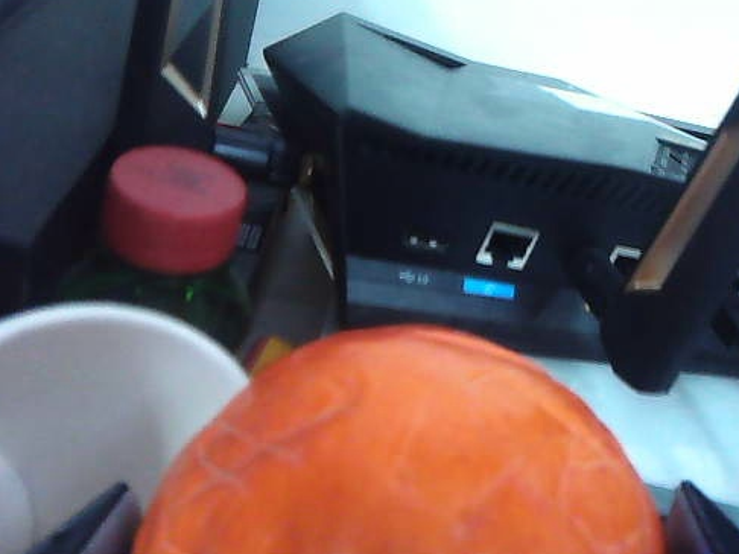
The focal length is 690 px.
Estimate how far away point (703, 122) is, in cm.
50.2
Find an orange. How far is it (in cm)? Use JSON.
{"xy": [400, 468], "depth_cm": 7.7}
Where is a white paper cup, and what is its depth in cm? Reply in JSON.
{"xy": [66, 393], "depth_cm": 12.2}
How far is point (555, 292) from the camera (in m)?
0.207
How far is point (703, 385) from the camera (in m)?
0.207
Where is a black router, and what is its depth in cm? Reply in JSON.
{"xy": [491, 192], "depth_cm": 18.4}
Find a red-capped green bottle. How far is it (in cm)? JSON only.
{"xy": [172, 216], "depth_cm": 14.6}
